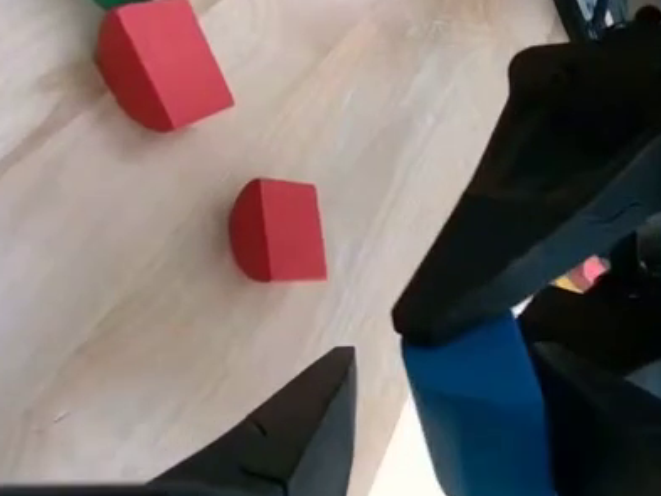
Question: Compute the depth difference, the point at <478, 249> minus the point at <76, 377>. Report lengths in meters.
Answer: Approximately -0.066 meters

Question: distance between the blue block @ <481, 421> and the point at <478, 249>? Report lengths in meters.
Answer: Approximately 0.033 meters

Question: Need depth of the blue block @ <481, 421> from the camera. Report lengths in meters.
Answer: Approximately 0.083 meters

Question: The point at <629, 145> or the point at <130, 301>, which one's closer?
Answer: The point at <629, 145>

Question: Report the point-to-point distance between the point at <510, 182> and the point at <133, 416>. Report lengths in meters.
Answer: Approximately 0.136 meters

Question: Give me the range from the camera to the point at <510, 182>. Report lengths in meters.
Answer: Approximately 0.113 meters

